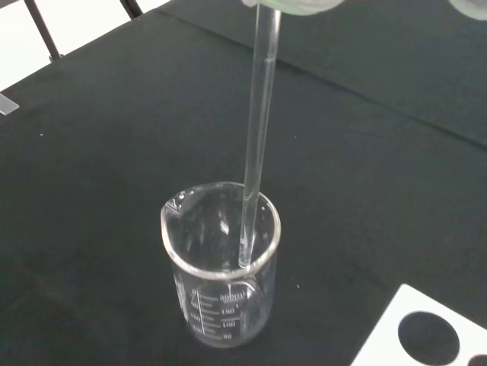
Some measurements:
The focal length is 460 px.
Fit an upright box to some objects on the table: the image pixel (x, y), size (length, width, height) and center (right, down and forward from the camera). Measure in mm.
clear glass beaker: [224, 303]; [67, 65, 96]; [-13, 57, 305] mm

